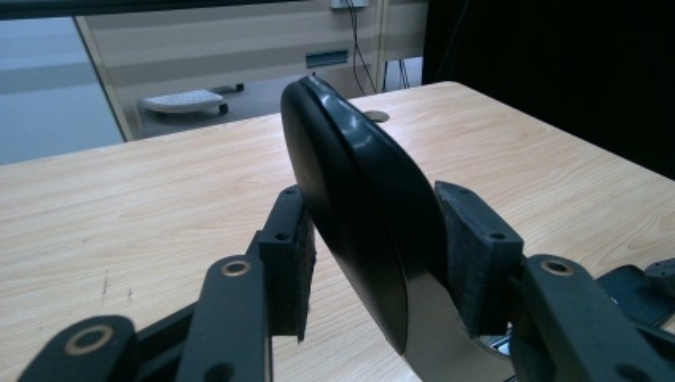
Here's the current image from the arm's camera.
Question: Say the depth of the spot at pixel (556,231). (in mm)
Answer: 368 mm

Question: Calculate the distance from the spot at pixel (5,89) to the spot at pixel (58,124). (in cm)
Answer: 16.1 cm

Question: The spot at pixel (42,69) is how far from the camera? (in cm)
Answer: 111.5 cm

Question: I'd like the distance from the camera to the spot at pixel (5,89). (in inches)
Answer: 43.3 in

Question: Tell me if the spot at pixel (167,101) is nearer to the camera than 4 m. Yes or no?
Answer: yes

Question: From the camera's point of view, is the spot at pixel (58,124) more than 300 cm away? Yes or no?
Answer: no

